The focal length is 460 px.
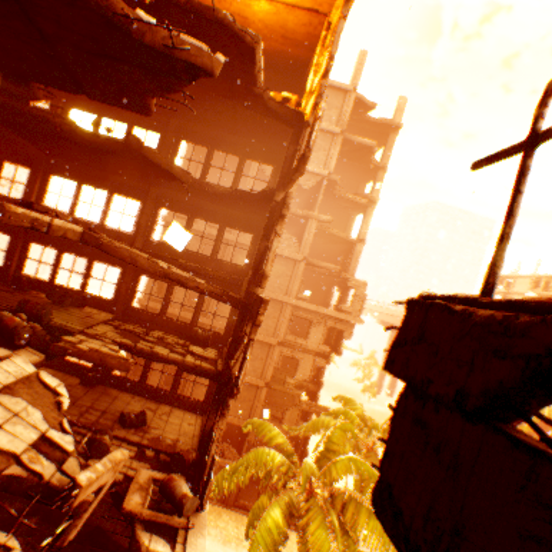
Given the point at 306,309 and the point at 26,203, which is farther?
the point at 306,309

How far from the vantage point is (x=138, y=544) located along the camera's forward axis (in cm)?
952

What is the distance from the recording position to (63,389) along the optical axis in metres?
8.94

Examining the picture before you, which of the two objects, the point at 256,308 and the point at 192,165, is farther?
the point at 192,165

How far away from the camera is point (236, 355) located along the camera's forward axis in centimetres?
1401

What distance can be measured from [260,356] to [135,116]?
19592 millimetres

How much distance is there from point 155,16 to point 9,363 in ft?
28.7

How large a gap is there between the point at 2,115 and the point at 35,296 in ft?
23.2

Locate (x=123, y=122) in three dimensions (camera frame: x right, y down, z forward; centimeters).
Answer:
(-659, -660, 1875)

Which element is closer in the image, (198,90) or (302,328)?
(198,90)

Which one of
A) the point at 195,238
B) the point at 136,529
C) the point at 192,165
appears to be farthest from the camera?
the point at 192,165

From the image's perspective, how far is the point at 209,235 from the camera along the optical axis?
32.5m

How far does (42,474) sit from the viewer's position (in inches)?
244

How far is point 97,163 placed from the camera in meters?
16.7

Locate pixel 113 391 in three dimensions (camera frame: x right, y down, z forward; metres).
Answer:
(-6.81, 4.77, 18.17)

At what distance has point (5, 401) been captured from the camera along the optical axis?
710cm

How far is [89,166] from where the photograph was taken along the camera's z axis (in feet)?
59.0

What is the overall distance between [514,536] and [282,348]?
105ft

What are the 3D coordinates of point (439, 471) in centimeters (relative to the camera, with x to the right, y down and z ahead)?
(62, 77, 194)

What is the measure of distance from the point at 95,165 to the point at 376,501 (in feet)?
57.8

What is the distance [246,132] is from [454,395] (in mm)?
17549

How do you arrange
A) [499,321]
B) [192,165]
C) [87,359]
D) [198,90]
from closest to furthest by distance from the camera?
1. [499,321]
2. [87,359]
3. [198,90]
4. [192,165]

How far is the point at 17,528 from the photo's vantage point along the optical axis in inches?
452
